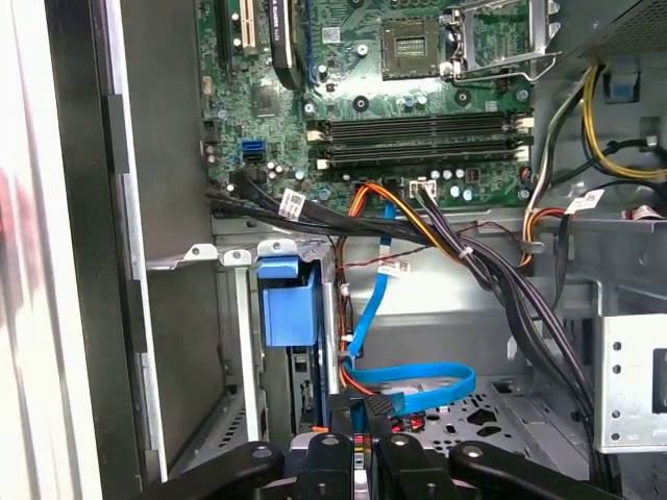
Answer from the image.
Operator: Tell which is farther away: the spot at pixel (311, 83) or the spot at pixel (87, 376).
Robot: The spot at pixel (311, 83), it's more distant.
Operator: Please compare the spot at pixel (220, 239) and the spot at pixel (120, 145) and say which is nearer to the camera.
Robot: The spot at pixel (120, 145) sits closer.
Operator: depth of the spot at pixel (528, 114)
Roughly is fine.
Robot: Roughly 12 inches.
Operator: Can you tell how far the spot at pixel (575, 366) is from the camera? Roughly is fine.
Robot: 8 inches, roughly.
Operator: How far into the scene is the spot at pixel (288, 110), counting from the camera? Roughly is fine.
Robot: Around 12 inches.
